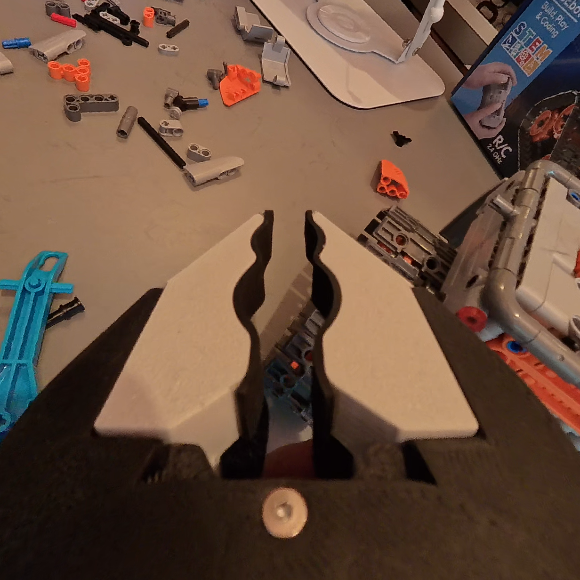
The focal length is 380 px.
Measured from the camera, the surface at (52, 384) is 7.2cm away.
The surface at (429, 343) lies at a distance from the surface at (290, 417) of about 12.4cm.
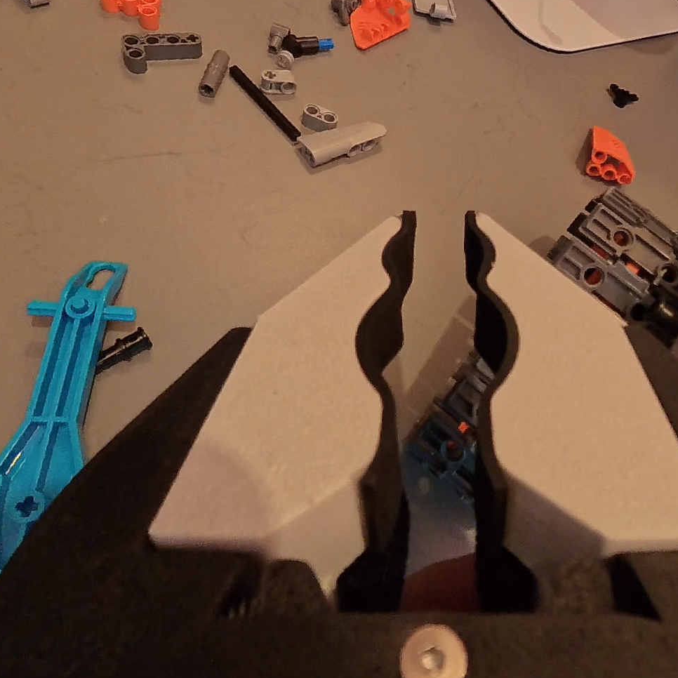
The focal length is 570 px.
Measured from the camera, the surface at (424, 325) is 21.3cm away.
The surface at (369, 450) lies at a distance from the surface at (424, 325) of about 14.2cm.
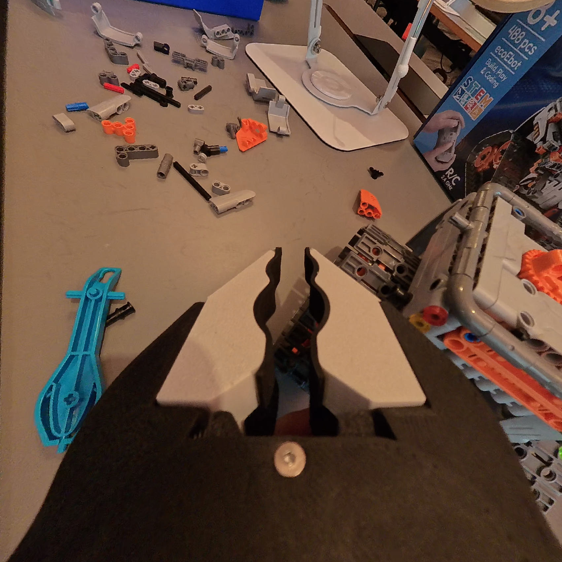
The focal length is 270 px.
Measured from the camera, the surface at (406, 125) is 39.1cm away.
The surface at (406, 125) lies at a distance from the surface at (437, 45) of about 189.7cm.
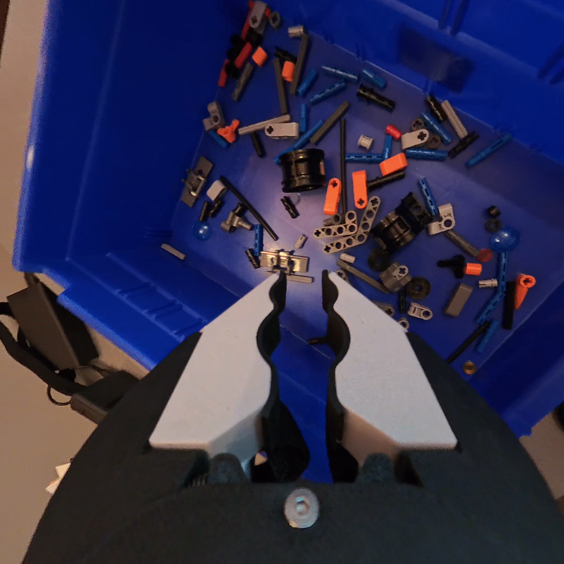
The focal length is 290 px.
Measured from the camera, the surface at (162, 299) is 20.7cm away.
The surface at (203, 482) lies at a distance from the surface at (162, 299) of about 16.3cm.
